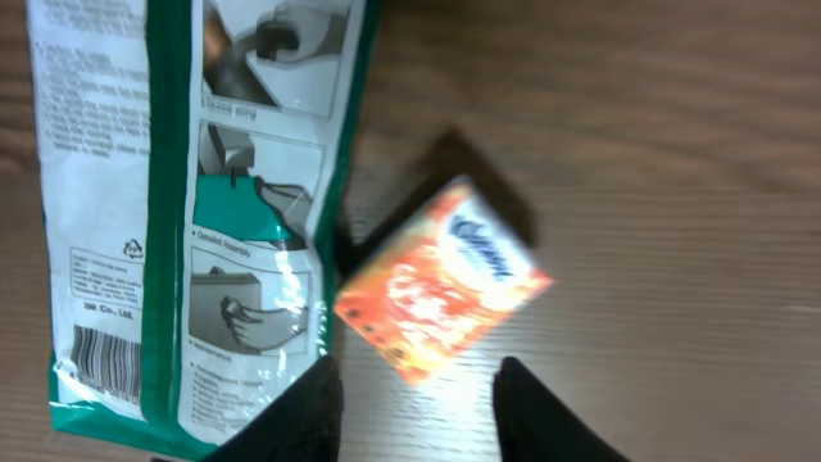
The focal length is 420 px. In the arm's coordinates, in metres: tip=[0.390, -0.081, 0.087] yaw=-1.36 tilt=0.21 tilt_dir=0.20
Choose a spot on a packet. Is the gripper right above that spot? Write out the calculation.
Packet: at (452, 276)
Spot straight below the gripper: (411, 280)
Gap right in the picture ≈ 0.015 m
Gap up in the picture ≈ 0.002 m
Picture right, in the arm's axes = (cos(yaw), sin(yaw)) = (cos(-1.36), sin(-1.36)) = (0.209, -0.978)
Picture up, in the arm's axes = (-sin(yaw), cos(yaw)) = (0.978, 0.209)
Move = gap right × picture right + gap up × picture up = 0.015 × (0.209, -0.978) + 0.002 × (0.978, 0.209) = (0.005, -0.014) m
Target = tip + move = (0.390, -0.081) + (0.005, -0.014) = (0.395, -0.095) m
Distance to move = √(0.005² + (-0.014)²) = 0.015 m
Lined up (within 0.02 m)? 0.015 < 0.02, so yes
